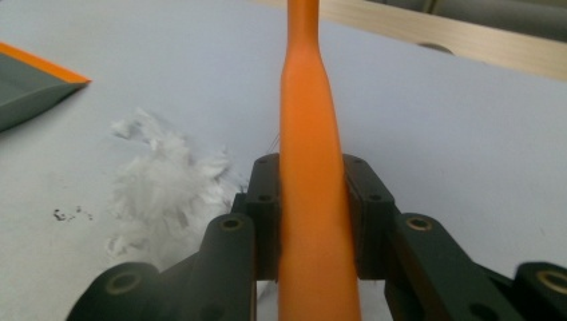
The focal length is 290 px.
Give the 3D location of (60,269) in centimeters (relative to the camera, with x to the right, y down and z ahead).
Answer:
(-13.8, 6.8, 18.0)

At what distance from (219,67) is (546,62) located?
1.098 ft

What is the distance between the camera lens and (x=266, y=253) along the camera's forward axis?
78 millimetres

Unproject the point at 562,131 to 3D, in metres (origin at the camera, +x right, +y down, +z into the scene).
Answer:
(0.216, -0.023, 0.223)

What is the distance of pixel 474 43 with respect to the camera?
12.80 inches

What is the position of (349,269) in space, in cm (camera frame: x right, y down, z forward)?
(1.7, 2.8, 7.4)

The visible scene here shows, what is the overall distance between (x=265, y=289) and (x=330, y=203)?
106mm

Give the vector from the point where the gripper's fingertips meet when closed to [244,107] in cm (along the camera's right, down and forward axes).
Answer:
(-4.2, -5.5, 14.1)

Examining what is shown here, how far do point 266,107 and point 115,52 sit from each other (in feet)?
0.621

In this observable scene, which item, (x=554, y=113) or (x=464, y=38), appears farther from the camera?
(x=464, y=38)

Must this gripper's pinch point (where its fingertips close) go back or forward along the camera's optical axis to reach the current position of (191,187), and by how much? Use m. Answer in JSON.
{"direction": "forward", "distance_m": 0.092}

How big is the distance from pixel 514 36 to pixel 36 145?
19.52 inches

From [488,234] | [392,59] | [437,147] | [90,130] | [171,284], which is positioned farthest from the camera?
[392,59]

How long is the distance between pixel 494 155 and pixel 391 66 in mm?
120

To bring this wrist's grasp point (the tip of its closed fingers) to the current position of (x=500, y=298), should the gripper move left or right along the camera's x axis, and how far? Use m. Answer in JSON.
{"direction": "right", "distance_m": 0.027}

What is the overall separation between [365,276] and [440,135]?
0.611 feet

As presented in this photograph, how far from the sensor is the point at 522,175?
7.98 inches

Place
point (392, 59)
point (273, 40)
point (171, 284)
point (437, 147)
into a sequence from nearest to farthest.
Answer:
point (171, 284)
point (437, 147)
point (392, 59)
point (273, 40)

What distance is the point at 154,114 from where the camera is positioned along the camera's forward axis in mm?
253

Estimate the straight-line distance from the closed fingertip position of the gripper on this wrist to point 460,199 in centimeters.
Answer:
13.9

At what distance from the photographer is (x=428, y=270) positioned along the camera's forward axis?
54 mm

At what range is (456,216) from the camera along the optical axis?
18.8 cm

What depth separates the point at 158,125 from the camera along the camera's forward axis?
246 mm

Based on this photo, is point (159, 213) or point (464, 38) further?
point (464, 38)

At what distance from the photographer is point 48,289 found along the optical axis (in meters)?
0.174

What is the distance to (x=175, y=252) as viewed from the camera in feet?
0.587
